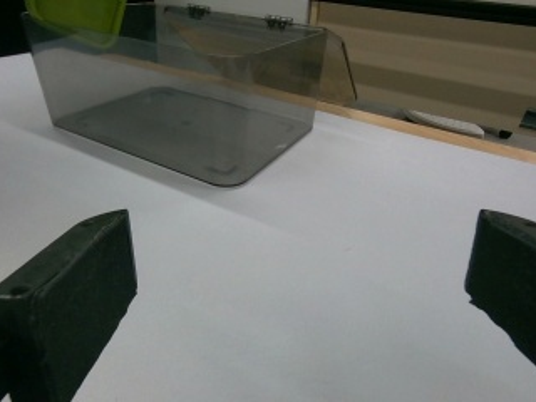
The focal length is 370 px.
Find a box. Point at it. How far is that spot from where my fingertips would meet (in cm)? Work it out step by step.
Where the fingertips would meet: at (296, 221), depth ~ 11.2 cm
Box: at (185, 86), depth ~ 24.6 cm
Forward = object depth - fingertip depth = 24.6 - 11.2 = 13.4 cm
Right of the fingertips ~ -6.4 cm
Down from the fingertips ~ -8.4 cm
Distance = sqrt(forward**2 + right**2 + down**2) = sqrt(13.4**2 + (-6.4)**2 + (-8.4)**2) = 17.1 cm
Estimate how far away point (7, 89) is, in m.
0.430
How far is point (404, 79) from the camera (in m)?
1.341
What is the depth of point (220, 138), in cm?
25.6
